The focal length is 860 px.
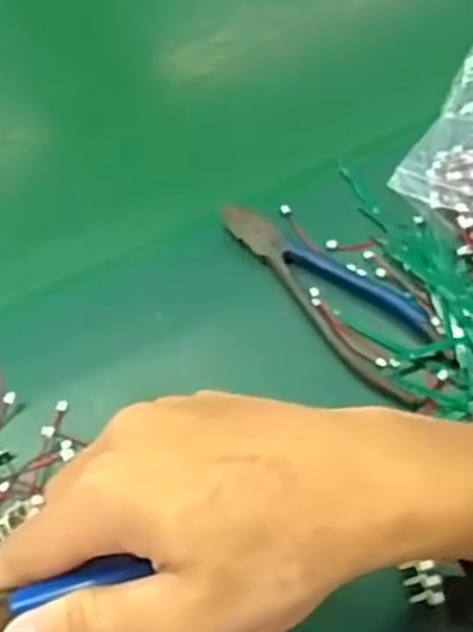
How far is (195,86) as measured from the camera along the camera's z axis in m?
0.658

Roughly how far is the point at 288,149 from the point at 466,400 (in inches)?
11.42

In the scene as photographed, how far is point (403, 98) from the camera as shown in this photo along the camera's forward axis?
1.943 feet

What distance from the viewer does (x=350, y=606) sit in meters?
0.392

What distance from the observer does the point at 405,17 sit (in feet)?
1.907

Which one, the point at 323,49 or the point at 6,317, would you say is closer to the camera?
the point at 6,317

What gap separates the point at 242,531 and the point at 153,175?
1.570 feet

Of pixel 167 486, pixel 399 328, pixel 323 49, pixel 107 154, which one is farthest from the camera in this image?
pixel 107 154

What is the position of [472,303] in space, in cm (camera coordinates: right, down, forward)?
(12.4, -0.6, 44.1)

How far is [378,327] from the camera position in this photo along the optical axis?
449mm

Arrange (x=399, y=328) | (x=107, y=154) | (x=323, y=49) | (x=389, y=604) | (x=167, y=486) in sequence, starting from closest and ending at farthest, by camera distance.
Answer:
(x=167, y=486), (x=389, y=604), (x=399, y=328), (x=323, y=49), (x=107, y=154)

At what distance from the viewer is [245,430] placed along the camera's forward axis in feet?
0.866

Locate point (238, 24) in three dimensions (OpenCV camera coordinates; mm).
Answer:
(3, -214, 636)

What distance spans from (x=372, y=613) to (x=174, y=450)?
7.09 inches

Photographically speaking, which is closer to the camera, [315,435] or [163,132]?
[315,435]

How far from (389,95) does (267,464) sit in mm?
409

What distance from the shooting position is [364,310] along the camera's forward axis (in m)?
0.452

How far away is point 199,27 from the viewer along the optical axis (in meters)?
0.644

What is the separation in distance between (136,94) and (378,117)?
0.619 ft

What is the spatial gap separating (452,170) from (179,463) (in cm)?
28.1

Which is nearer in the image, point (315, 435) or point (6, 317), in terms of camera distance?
point (315, 435)

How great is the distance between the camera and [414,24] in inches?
22.76

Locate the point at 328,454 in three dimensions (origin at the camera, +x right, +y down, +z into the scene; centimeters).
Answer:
(2.8, 4.2, 25.9)
